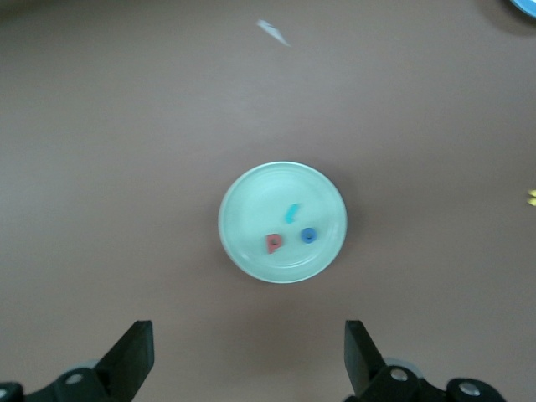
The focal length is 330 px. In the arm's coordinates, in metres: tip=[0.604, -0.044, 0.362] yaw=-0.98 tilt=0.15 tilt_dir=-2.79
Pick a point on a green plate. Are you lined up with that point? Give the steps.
Green plate: at (281, 198)
Spot straight below the gripper: (271, 190)
Offset right in the picture ~ 0.015 m
Offset up in the picture ~ -0.013 m
Picture right, in the arm's axes = (cos(yaw), sin(yaw)) = (cos(-0.98), sin(-0.98)) = (0.557, -0.830)
Picture up, in the arm's axes = (-sin(yaw), cos(yaw)) = (0.830, 0.557)
Move = offset right * picture right + offset up * picture up = 0.015 * (0.557, -0.830) + (-0.013) * (0.830, 0.557) = (-0.002, -0.020) m
New position = tip + move = (0.604, -0.044) + (-0.002, -0.020) = (0.602, -0.064) m
Length of the move = sqrt((-0.002)**2 + (-0.020)**2) = 0.02010 m
Lined up (within 0.02 m)? 0.02010 >= 0.02, so no
